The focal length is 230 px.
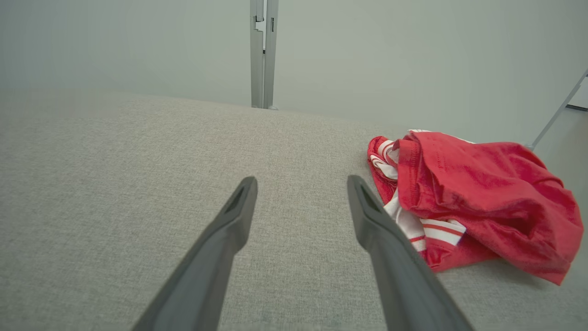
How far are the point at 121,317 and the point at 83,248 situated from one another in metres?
0.070

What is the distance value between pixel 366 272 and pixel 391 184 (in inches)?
4.55

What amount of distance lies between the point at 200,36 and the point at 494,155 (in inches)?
29.64

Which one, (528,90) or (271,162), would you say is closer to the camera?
(271,162)

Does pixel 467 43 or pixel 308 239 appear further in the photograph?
pixel 467 43

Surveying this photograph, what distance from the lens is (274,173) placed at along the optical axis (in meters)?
0.271

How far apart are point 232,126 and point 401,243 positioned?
321mm

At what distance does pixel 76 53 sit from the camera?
27.80 inches

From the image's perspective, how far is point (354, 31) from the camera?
2.128 ft

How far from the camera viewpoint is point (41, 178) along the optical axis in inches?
8.87

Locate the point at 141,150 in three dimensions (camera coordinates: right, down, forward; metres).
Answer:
(-0.187, -0.019, 0.277)

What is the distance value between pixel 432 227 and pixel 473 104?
0.766 m

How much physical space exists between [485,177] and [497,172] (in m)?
0.036

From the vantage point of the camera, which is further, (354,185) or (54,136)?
(54,136)

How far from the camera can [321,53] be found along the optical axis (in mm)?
688

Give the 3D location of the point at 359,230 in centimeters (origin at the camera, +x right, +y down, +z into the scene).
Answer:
(2.6, 2.5, 8.7)

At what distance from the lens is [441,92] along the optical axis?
28.55 inches

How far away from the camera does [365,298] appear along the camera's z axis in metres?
0.176

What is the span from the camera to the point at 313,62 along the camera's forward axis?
704mm

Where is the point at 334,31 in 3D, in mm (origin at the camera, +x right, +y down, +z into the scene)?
(120, -389, 653)

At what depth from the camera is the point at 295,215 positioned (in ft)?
0.741

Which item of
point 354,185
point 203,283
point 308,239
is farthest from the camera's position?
point 308,239

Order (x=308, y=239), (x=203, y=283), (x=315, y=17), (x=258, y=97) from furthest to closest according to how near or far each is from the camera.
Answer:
(x=258, y=97) > (x=315, y=17) > (x=308, y=239) > (x=203, y=283)
